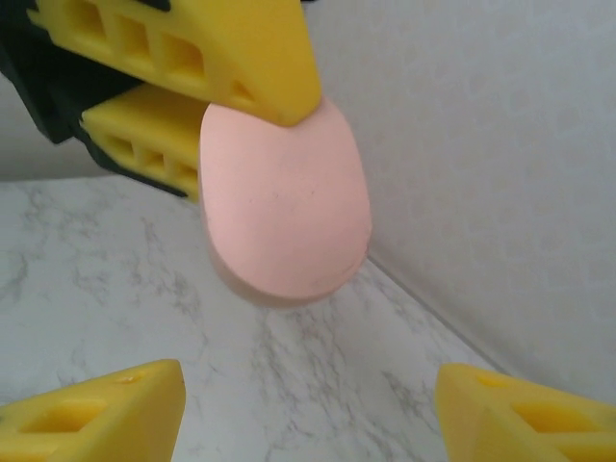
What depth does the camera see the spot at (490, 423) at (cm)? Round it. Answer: 7cm
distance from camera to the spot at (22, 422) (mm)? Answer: 63mm
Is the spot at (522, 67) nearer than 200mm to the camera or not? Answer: No
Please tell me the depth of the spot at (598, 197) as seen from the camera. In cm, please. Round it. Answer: 45cm
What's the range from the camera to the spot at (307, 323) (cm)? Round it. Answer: 52cm
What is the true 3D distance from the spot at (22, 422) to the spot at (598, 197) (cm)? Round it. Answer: 56cm
